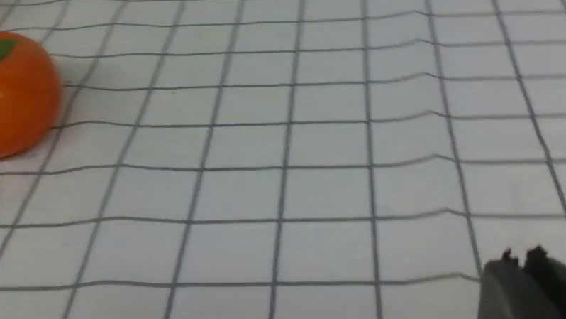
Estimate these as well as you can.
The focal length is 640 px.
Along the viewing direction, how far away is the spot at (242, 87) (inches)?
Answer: Depth: 17.2 inches.
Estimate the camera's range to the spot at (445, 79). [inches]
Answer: I'd estimate 16.8 inches.
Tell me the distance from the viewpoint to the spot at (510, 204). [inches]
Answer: Somewhere near 13.4 inches.
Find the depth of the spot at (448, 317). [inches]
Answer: Depth: 11.5 inches.
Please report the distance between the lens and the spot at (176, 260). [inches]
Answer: Looks like 12.9 inches.
